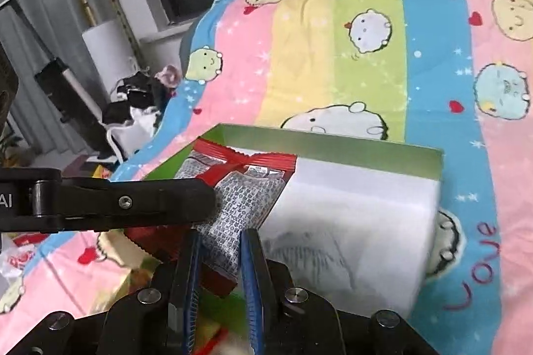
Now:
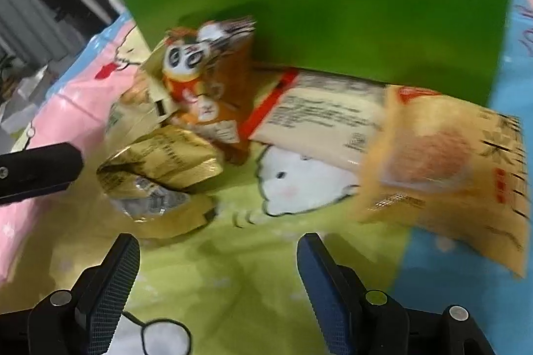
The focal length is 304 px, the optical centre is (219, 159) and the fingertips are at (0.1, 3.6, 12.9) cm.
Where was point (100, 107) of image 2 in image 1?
[81, 292]
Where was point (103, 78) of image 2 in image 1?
[84, 264]
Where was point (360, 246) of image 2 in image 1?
out of view
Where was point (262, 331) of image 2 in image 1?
out of view
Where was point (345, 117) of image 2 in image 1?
out of view
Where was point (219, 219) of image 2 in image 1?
out of view
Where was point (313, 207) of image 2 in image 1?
out of view
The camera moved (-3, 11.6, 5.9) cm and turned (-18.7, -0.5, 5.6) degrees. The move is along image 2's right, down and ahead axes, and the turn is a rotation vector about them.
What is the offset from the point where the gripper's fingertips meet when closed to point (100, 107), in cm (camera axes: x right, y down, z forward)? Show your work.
Match in image 1: (81, 292)
Lens distortion: too large to triangulate
Estimated depth ≈ 28.0 cm
Right of the camera ≈ -11.7 cm
Down from the camera ≈ -5.2 cm
From the fingertips = (right, down, depth) − fingertips = (-11.7, -5.2, 28.0) − (0.1, 3.6, 12.9) = (-11.8, -8.8, 15.1) cm
Would closing now pinch that exact spot? no
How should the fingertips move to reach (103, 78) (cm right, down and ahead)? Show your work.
Match in image 1: (84, 264)
Lens distortion: too large to triangulate
Estimated depth ≈ 29.7 cm
Right of the camera ≈ -12.2 cm
Down from the camera ≈ -8.6 cm
From the fingertips = (right, down, depth) − fingertips = (-12.2, -8.6, 29.7) − (0.1, 3.6, 12.9) = (-12.3, -12.2, 16.8) cm
Would closing now pinch that exact spot? no
